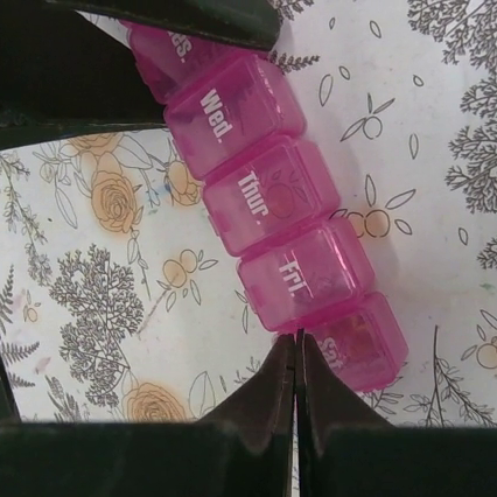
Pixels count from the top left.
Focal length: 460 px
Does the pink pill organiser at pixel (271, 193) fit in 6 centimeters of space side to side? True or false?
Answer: true
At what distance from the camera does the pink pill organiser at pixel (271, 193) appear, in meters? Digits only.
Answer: 0.14
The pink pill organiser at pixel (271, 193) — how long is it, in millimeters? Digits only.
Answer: 42
